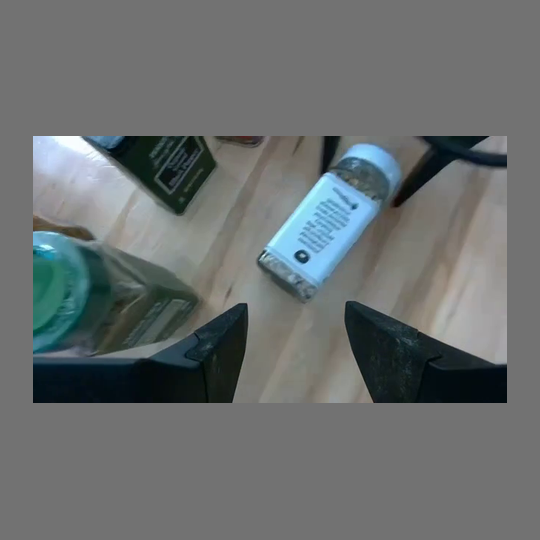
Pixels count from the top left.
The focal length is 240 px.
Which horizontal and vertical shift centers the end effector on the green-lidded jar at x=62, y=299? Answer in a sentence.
The lateral and vertical move bringing the gripper in line with the green-lidded jar at x=62, y=299 is 8.2cm left and 1.8cm up.

